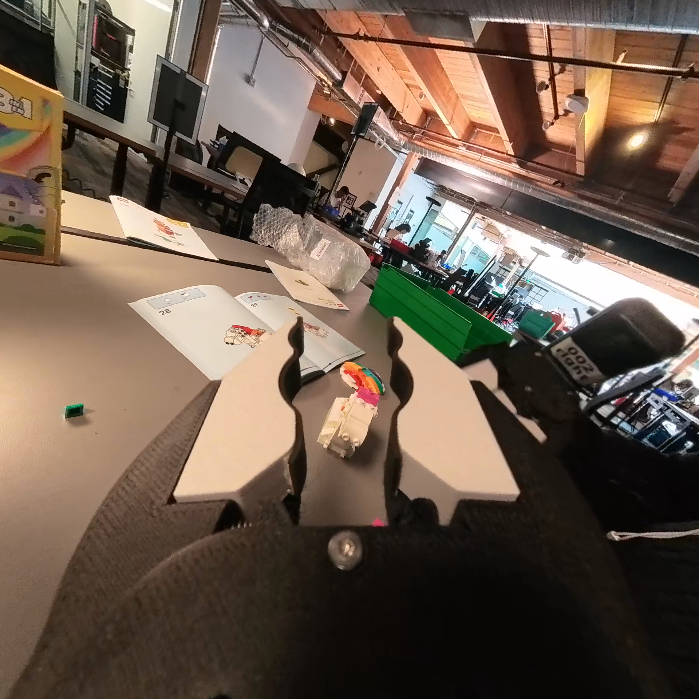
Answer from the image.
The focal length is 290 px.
Operator: How far from the point at (640,134) is the bubble-wrap bag at (314,245) (cm)?
Robot: 562.0 cm
Operator: Which object, the point at (127,26) or the open instruction booklet at (211,329), has more distance to the camera?
Robot: the point at (127,26)
Operator: Depth of the point at (664,642) from the viewer (cm)?
Robot: 15.5 cm
Operator: Give me the depth of the bubble-wrap bag at (314,245). Measure in cm.
Robot: 68.7 cm
Operator: Estimate depth: the yellow lego box at (26,170). Measure in cm.
Robot: 23.6 cm
Operator: How far off is the grey table at (113,359) from whoever took this picture (cm)?
Robot: 22.4 cm
